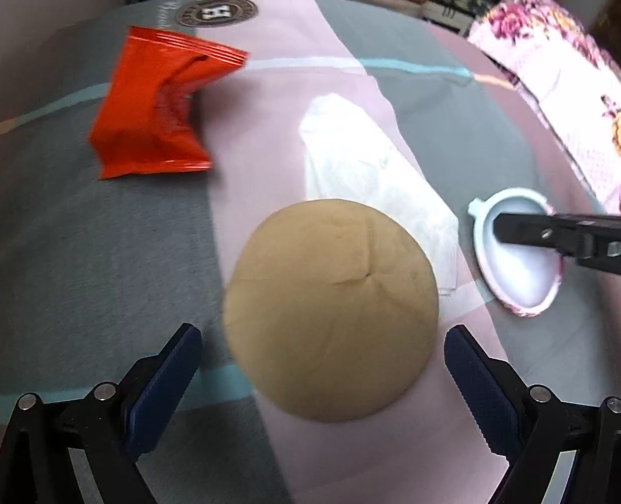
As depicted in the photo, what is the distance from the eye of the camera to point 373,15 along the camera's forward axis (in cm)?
28.5

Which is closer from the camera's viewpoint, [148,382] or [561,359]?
[148,382]

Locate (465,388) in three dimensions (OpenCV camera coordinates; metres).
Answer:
(0.054, 0.048, 0.092)

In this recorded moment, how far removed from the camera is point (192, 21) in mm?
222

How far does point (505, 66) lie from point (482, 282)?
0.72 m

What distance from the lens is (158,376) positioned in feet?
0.26

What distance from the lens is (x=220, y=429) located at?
108mm

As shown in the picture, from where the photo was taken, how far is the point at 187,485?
3.70 inches

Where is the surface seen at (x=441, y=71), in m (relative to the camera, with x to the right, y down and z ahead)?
(0.133, -0.184, 0.259)

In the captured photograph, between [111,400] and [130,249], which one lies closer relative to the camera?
[111,400]

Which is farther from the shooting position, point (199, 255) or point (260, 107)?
point (260, 107)

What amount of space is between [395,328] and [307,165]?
0.337 ft

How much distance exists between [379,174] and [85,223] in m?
0.16

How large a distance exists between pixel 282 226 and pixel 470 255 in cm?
11.6

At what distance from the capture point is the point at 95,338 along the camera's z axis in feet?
0.36

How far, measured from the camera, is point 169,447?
0.10 metres

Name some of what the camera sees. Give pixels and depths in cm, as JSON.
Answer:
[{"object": "tan domed disc", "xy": [330, 315], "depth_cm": 10.5}, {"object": "white tissue", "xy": [365, 168], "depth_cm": 17.1}, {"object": "red wrapper", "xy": [153, 113], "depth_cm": 11.5}, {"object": "cup", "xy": [517, 275], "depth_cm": 15.4}]

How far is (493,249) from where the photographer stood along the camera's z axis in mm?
162
